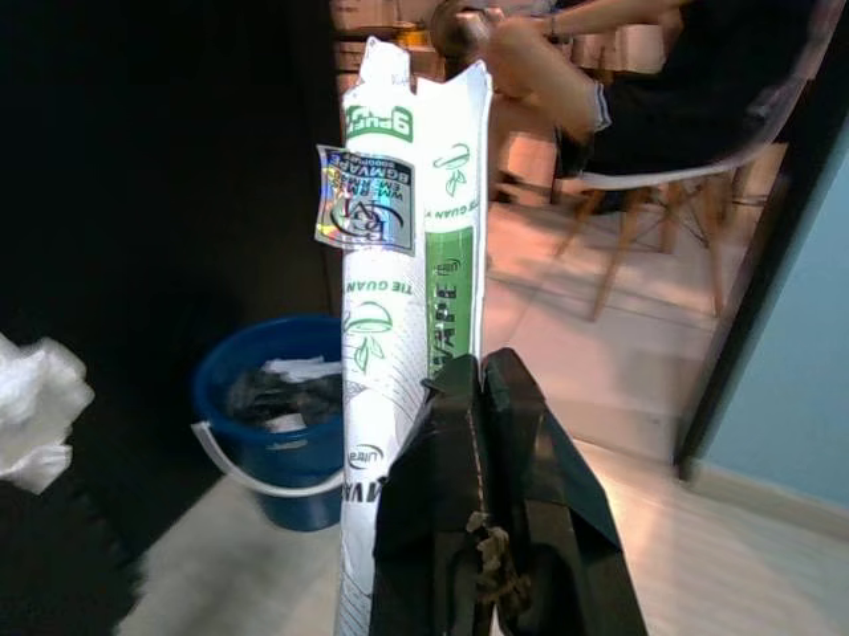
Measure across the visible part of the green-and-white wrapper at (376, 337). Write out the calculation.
True size ≈ 1.9 cm
Endpoints: (343, 337), (426, 338)
Apparent size = sqrt((426 - 343)^2 + (338 - 337)^2) = 83 px
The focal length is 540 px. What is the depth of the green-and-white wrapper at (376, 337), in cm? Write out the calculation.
Distance from the camera = focal length * true size / apparent size = 540 * 1.9 / 83 = 12.4 cm
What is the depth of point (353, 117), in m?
0.13
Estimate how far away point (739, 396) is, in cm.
84.4
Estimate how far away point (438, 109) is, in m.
0.13
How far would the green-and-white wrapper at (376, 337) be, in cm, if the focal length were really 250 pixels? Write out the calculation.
Distance from the camera = focal length * true size / apparent size = 250 * 1.9 / 83 = 5.7 cm
